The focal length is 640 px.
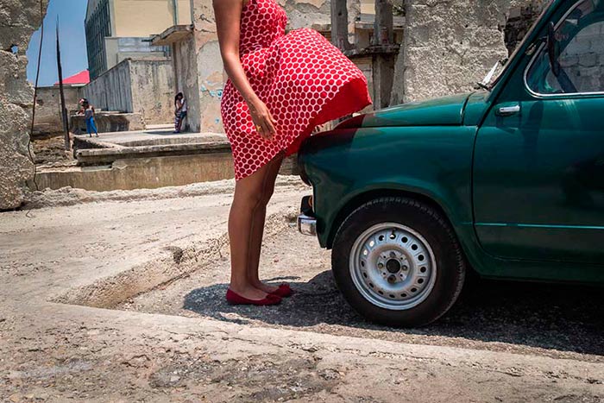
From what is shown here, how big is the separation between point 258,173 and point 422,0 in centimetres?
521

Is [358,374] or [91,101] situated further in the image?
[91,101]

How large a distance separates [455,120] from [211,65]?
15637mm

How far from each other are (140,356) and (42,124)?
2406 centimetres

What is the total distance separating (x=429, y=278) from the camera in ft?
10.8

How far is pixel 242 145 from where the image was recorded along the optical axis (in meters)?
3.48

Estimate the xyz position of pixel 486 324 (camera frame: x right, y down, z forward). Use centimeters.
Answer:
(101, 67, 350)

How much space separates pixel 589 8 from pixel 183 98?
17.6 m

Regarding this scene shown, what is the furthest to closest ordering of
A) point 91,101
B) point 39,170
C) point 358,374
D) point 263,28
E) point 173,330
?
point 91,101 > point 39,170 > point 263,28 > point 173,330 > point 358,374

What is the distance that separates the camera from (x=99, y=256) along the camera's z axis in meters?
4.71

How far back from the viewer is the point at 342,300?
3994 mm

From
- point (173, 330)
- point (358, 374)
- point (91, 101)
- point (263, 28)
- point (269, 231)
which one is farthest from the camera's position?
point (91, 101)

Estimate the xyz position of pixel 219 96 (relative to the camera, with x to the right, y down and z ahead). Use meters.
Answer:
(-2.39, -3.06, 18.61)

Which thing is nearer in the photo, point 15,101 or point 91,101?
point 15,101

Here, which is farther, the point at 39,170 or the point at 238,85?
the point at 39,170

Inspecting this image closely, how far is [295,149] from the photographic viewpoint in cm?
360

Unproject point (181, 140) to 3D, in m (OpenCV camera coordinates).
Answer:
(-2.52, -1.28, 13.41)

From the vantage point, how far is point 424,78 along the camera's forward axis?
317 inches

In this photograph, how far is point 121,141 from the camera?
13.3m

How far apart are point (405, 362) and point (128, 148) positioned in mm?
7069

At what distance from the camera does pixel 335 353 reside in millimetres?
2695

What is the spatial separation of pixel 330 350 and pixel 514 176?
122 cm

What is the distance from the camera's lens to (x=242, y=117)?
3.44 metres
